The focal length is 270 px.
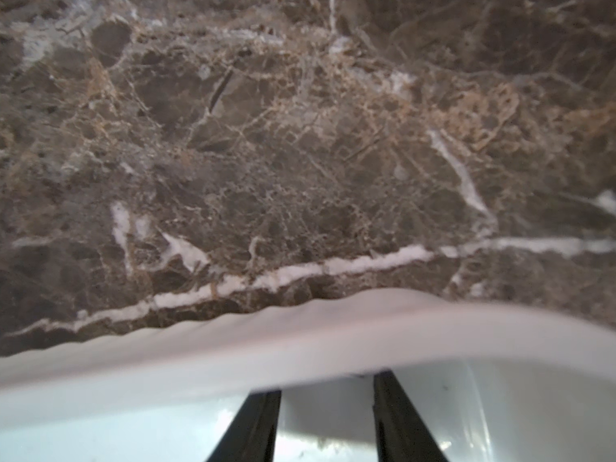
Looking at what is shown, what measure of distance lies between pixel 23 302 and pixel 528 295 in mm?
199

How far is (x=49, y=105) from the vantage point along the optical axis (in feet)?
0.384

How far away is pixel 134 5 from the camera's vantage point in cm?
11.2

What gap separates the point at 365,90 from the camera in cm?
10.0

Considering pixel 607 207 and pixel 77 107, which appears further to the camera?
pixel 77 107

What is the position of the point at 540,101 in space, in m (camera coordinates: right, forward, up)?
(0.082, 0.091, 0.042)

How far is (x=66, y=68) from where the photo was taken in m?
0.116

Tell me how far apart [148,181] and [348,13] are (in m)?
0.097

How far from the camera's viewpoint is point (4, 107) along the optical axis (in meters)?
0.120

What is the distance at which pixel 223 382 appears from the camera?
0.103 m

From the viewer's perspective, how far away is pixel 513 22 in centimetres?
9.2

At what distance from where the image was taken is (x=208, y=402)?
10.6 centimetres

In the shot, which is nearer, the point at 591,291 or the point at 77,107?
the point at 591,291

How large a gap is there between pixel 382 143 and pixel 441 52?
0.037 m

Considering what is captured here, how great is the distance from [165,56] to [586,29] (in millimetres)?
153

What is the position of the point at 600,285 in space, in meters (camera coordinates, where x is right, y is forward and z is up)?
(0.102, 0.090, -0.018)

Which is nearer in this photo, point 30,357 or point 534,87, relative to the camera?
point 534,87

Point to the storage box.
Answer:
(315, 333)
